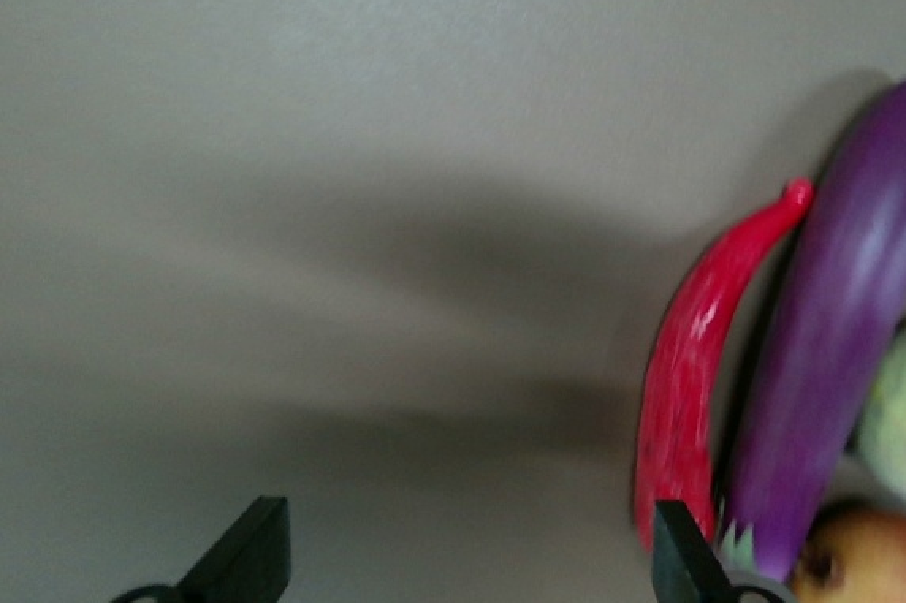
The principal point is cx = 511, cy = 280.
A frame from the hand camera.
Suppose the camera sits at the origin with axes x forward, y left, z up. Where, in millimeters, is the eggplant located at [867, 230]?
198, -116, 16

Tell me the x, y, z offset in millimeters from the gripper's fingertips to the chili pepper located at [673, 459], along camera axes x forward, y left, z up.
74, -73, -8

